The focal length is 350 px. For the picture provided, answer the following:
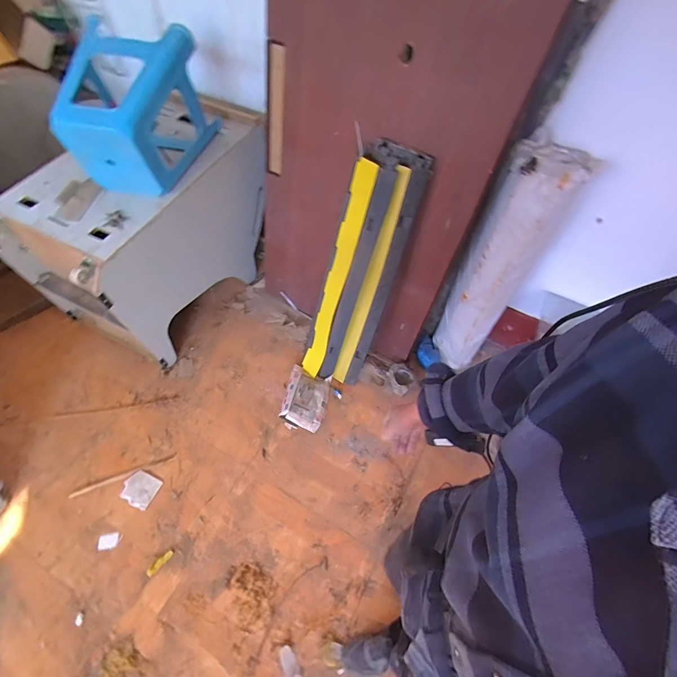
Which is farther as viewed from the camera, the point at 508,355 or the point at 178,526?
the point at 178,526

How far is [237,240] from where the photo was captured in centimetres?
172.9

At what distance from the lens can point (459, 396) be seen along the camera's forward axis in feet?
1.732

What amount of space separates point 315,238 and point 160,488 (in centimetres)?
122.7

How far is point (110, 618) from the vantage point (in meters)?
1.077

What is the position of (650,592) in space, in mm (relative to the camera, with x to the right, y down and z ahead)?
(152, 124, 170)

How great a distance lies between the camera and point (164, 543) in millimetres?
1206

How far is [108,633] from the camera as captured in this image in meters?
1.055

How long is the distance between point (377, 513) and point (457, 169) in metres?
1.255

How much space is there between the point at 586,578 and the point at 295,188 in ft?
5.126

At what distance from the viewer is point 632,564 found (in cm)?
18.0

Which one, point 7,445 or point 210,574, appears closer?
point 210,574

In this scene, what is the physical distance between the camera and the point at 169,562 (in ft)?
3.852

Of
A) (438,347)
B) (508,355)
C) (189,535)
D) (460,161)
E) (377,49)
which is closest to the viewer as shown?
(508,355)

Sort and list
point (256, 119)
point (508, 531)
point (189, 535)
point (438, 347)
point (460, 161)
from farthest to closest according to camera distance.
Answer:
point (438, 347) > point (256, 119) > point (189, 535) > point (460, 161) > point (508, 531)

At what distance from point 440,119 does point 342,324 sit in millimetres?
787

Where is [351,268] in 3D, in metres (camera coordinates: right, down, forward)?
(0.050, -0.262, 1.317)

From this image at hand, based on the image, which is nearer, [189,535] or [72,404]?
[189,535]

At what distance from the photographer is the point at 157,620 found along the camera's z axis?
3.555 feet

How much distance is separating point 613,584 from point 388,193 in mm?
1077

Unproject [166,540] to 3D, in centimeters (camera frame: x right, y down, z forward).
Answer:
(-59.4, 70.1, 121.0)

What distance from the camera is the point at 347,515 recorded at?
1.312 meters

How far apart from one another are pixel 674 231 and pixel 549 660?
5.323 ft
